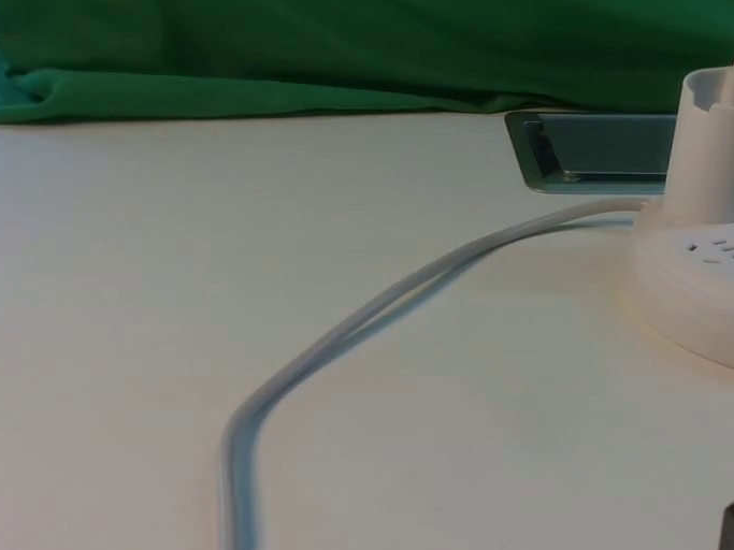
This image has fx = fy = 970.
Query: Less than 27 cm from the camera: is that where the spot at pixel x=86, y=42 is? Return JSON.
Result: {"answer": false}
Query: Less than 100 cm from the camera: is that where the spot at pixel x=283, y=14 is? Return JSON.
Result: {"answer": true}
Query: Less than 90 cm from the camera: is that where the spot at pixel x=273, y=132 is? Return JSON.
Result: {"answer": true}
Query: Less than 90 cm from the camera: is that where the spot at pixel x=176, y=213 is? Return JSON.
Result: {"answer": true}
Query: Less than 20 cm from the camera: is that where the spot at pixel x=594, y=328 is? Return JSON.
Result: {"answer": false}
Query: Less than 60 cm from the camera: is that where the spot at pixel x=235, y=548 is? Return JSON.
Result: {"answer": true}
